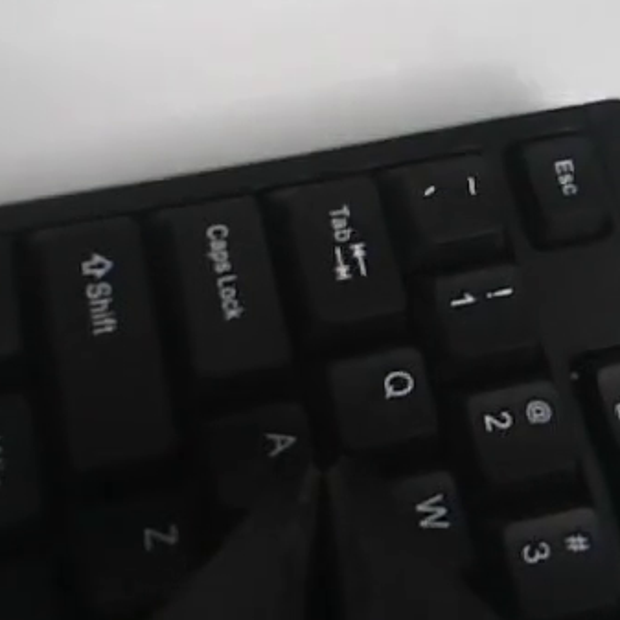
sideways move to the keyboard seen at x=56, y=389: Left: 3.8cm.
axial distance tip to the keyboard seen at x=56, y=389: 1.9cm.
